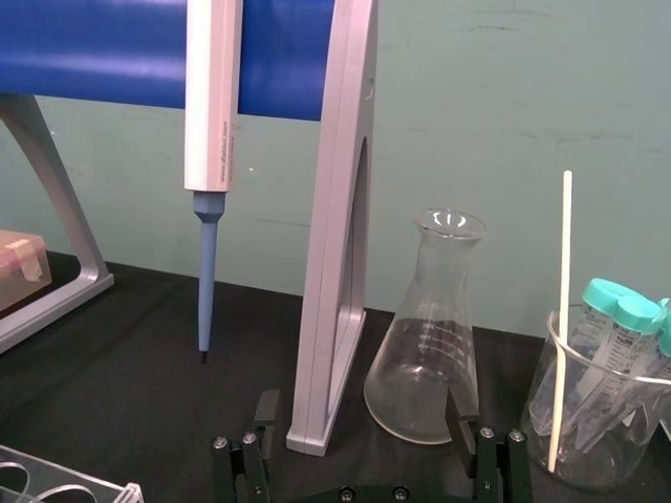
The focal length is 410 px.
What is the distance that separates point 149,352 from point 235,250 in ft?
1.408

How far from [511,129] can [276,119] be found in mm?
346

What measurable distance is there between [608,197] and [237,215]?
0.582m

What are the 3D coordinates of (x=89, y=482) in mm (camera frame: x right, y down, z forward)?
(-105, 94, 172)

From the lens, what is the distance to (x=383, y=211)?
2.172 feet

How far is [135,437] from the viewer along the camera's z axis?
0.907 ft

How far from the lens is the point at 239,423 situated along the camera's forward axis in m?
0.292

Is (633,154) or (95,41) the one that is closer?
(95,41)

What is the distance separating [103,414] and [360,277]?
0.224 meters

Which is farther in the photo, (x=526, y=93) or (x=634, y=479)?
(x=526, y=93)

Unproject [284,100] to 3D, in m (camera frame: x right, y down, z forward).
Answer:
(-0.032, -0.092, 0.239)

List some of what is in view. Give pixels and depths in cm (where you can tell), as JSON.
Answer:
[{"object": "glass jar", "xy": [598, 430]}, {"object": "thin cream stick", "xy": [563, 315], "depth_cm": 26.3}, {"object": "cone flask", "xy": [425, 335], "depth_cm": 25.5}]

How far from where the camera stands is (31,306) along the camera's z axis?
37.4 centimetres

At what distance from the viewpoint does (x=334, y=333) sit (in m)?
0.253

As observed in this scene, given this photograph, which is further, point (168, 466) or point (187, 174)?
point (168, 466)

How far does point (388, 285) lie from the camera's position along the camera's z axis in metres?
0.717

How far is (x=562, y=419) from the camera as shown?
249 mm

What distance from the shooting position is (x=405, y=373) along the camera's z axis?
26.4 cm
